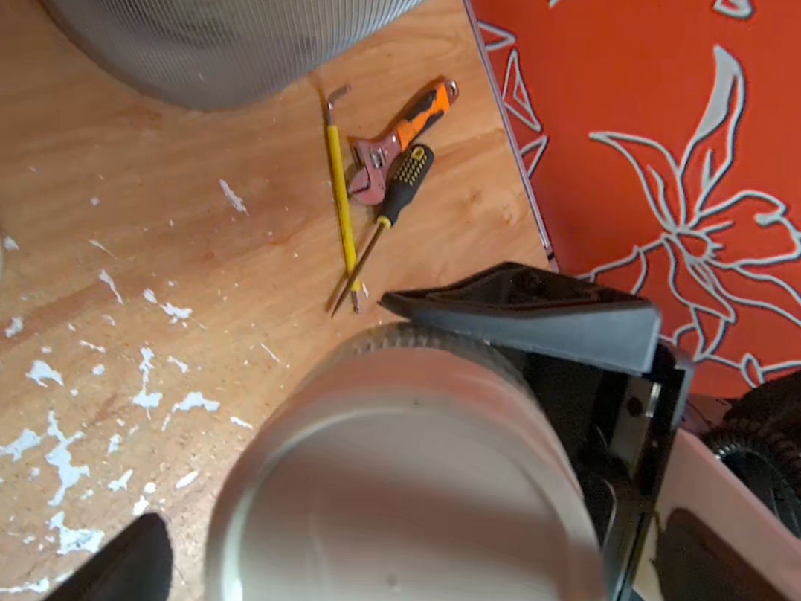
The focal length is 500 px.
hand lined up w/ the screwdriver located at (408, 172) to within 40mm? Write 1 for yes and 0 for no. 0
Quick check: fingertips to the screwdriver located at (408, 172), along the approach axis, how far, in millimeters? Approx. 404mm.
